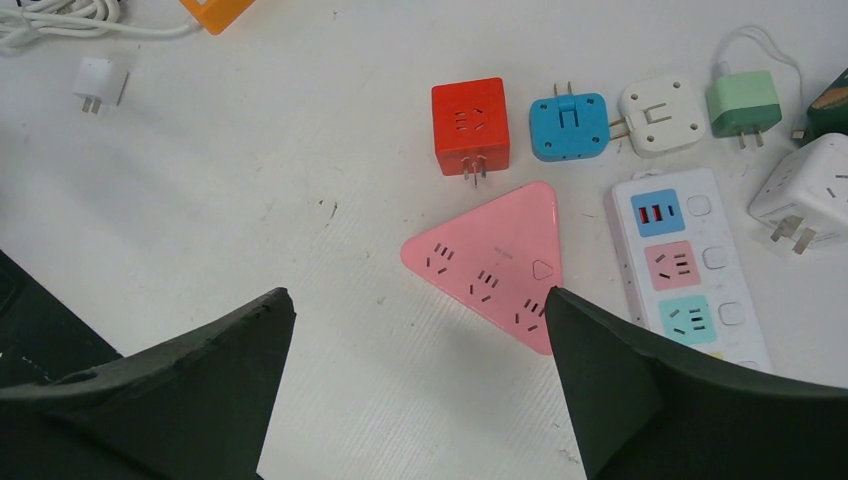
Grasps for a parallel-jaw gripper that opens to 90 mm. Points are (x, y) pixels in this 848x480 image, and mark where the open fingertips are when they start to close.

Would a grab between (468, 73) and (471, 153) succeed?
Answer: No

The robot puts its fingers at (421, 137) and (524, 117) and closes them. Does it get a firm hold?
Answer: Yes

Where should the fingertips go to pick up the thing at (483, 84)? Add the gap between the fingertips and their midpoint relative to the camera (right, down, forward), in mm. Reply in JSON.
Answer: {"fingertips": [[427, 144], [519, 132]], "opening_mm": 79, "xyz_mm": [41, -90, 370]}

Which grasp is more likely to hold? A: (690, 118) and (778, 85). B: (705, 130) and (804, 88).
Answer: A

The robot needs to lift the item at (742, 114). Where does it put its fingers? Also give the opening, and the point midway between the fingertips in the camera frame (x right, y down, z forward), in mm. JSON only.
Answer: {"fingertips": [[689, 130], [785, 85]], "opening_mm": 84, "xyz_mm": [262, -114, 359]}

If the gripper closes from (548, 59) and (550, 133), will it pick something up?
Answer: No

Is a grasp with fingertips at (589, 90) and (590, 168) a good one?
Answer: Yes

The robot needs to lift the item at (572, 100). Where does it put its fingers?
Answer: [[554, 170], [577, 91]]

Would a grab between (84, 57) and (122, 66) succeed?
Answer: No

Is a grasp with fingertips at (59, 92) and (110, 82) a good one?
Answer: No

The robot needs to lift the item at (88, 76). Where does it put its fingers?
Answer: [[104, 57], [112, 116]]

